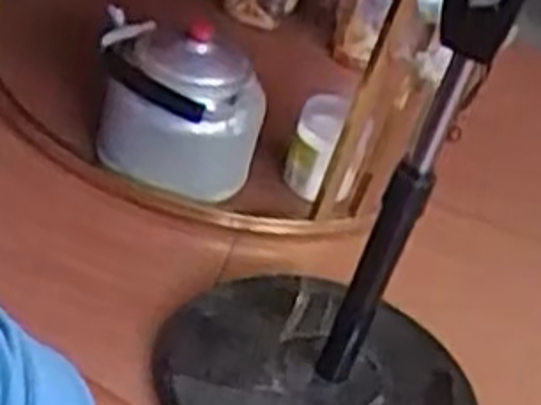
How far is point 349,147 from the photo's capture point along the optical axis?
62.94 inches

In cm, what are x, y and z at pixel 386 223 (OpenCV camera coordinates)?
(11.5, 2.2, 113.0)

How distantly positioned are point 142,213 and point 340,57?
0.566 metres

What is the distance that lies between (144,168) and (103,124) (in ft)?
0.238

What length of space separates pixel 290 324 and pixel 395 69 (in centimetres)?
39.3

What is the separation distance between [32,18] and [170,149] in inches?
9.66

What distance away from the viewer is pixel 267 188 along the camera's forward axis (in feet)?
4.791

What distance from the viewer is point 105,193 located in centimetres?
138.7

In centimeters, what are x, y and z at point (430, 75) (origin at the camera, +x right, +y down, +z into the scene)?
(18.8, -15.0, 135.5)

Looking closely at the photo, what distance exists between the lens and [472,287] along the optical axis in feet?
4.537

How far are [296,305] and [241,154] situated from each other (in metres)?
0.195

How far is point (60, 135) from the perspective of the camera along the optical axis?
1.389 m

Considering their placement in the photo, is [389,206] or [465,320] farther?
[465,320]

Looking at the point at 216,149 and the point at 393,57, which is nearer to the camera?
the point at 216,149

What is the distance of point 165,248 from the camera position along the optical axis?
4.496 feet

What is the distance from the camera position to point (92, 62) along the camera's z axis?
4.360 ft

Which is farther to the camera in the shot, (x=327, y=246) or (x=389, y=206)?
(x=327, y=246)

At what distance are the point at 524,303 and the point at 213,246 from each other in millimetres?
374

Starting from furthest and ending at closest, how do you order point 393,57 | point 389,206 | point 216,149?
point 393,57, point 216,149, point 389,206

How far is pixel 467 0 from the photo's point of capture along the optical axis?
91.2cm

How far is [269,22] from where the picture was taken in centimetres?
167.4

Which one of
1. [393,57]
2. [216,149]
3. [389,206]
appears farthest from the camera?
[393,57]

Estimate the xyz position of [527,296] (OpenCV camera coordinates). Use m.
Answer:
(0.299, 0.110, 1.326)
